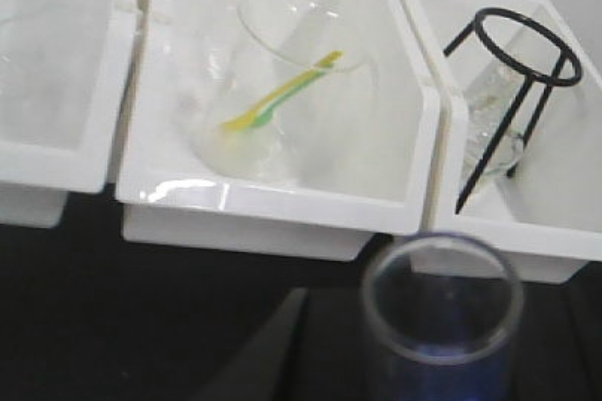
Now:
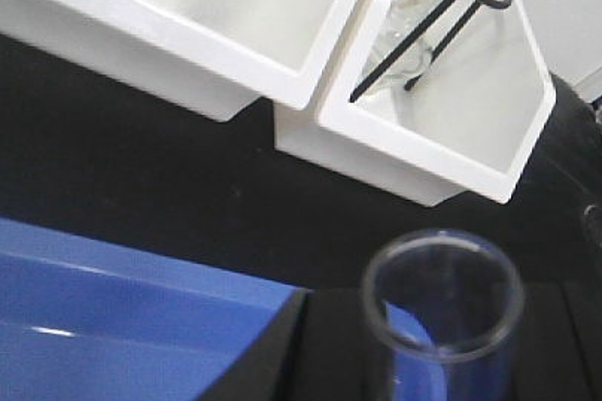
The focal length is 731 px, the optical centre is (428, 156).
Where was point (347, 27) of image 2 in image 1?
[436, 149]
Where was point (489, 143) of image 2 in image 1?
[600, 211]
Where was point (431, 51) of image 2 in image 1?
[521, 137]
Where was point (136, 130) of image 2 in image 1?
[280, 292]
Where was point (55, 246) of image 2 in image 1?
out of view
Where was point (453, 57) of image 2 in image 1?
[544, 135]
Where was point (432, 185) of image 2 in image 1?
[556, 265]
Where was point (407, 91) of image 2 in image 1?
[510, 178]
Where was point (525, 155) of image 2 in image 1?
out of view
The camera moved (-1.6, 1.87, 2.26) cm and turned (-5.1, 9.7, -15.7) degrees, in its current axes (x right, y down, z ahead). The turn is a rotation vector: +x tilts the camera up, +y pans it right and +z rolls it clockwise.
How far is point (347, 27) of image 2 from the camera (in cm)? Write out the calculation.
Match in image 1: (436, 149)
Lens distortion: small
With the camera's turn undone = (436, 149) rotated by (5.1, -9.7, 15.7) degrees = (323, 69)
Disparity in y = 69 - 27 = 42 px
Pixels from centre = 69 - 156 = -87 px
Depth = (focal length * move down - pixels from centre * move ahead) / disparity = (731 * 1.87 - (-87) * 2.26) / 42 = (1366.97 - (-196.62)) / 42 = 1563.59 / 42 = 37.2 cm
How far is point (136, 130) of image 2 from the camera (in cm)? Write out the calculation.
Match in image 1: (280, 292)
Lens distortion: small
With the camera's turn undone = (280, 292) rotated by (5.1, -9.7, 15.7) degrees = (125, 168)
Disparity in y = 168 - 130 = 38 px
Pixels from centre = 168 - 156 = 12 px
Depth = (focal length * move down - pixels from centre * move ahead) / disparity = (731 * 1.87 - 12 * 2.26) / 38 = (1366.97 - 27.12) / 38 = 1339.85 / 38 = 35.3 cm
